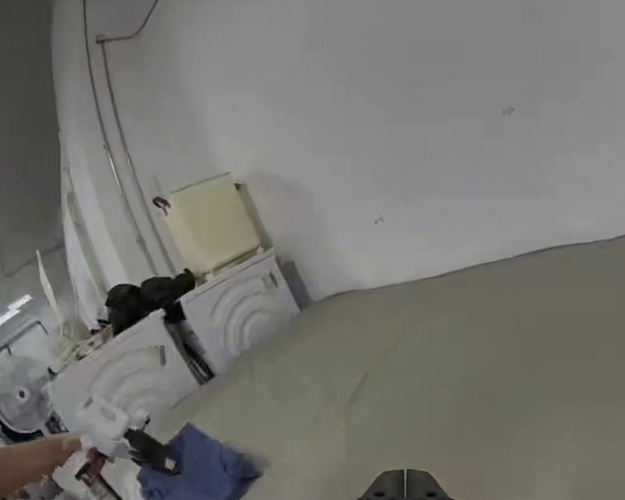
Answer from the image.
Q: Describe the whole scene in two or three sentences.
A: A tilted view shows a broad, plain grey-beige surface meeting a pale wall, with dark gripper tips at the bottom edge. On the left are white units with curved raised patterns, a cream box-like object and some black items on top, and thin pipes or cables running up the wall. At the lower left, a bare arm reaches in with a white and black device near a piece of blue fabric.
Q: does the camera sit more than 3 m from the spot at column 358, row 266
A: No.
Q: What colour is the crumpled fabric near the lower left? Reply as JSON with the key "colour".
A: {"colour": "blue"}
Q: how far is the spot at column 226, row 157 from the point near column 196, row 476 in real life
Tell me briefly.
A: Just about 1.78 m.
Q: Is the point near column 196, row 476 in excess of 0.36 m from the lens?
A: Yes.
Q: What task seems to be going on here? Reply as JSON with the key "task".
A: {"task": "handling a piece of fabric with hand-held grippers"}
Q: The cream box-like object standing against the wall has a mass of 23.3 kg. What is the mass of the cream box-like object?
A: 23.3 kg
